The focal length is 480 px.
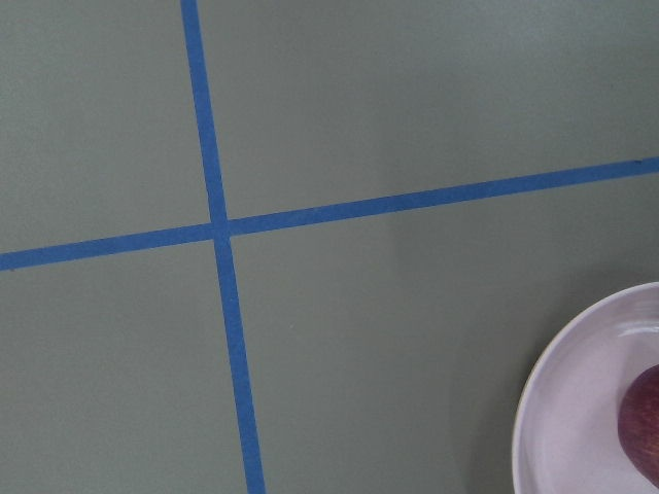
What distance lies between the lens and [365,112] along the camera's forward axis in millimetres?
304

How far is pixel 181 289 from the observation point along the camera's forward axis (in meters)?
0.289

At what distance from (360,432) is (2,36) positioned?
333mm

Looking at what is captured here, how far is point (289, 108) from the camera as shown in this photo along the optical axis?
30.2cm

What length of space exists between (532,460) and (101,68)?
353 millimetres

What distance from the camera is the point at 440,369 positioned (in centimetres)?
29.0

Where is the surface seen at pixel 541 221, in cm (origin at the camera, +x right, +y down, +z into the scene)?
(13.3, -1.7, 30.1)

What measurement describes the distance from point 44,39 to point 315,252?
8.60 inches

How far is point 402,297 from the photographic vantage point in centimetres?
29.3

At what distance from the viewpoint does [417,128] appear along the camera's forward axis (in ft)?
0.998

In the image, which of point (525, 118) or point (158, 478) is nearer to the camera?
point (158, 478)

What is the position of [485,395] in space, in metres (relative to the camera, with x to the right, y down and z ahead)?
(0.094, 0.089, 0.289)

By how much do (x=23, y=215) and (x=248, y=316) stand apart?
15.0 centimetres

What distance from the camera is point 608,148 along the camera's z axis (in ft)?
1.009

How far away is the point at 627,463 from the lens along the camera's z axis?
0.282 metres

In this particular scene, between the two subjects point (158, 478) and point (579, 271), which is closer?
point (158, 478)

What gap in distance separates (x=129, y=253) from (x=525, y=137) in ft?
0.848

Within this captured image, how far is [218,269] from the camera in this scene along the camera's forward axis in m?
0.291

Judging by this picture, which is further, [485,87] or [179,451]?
[485,87]

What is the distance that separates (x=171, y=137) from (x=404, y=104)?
0.485 feet

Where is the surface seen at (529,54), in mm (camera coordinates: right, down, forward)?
(131, -128, 312)
